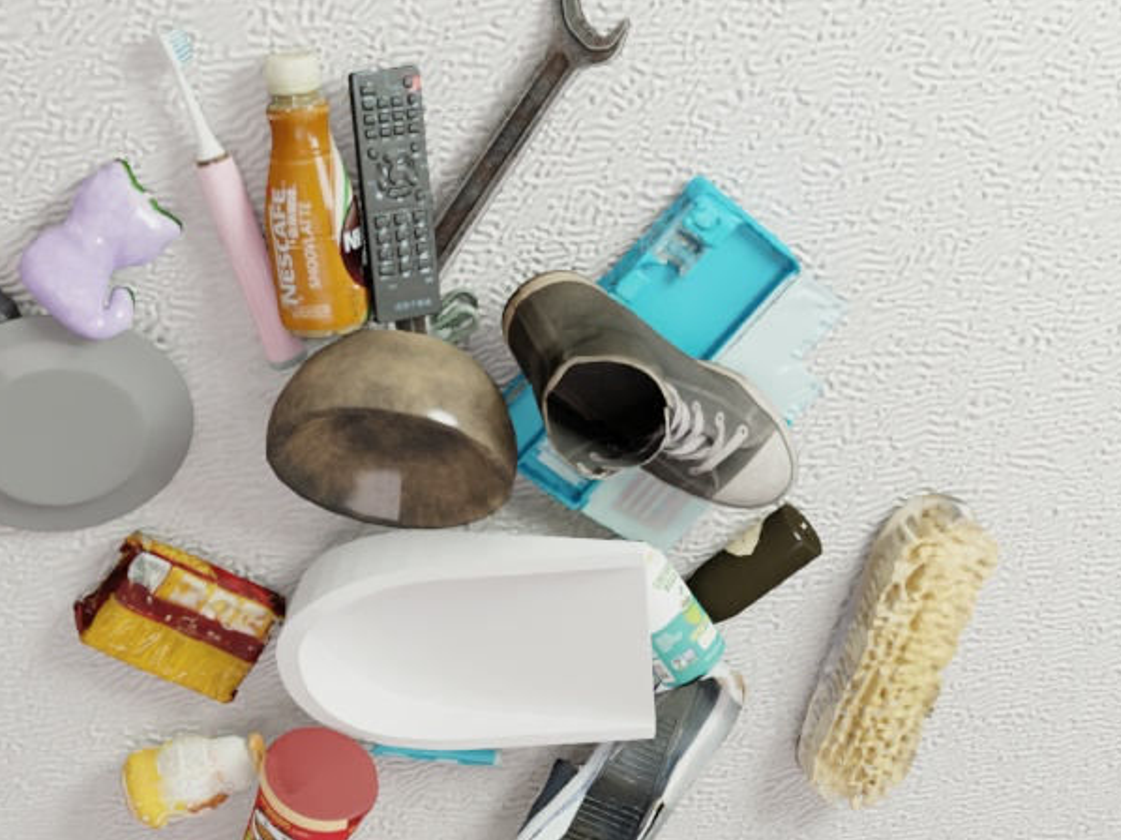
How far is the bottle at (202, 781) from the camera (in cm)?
129.6
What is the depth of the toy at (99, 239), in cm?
105.8
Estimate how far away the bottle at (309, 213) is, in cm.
105.2
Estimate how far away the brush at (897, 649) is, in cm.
130.2
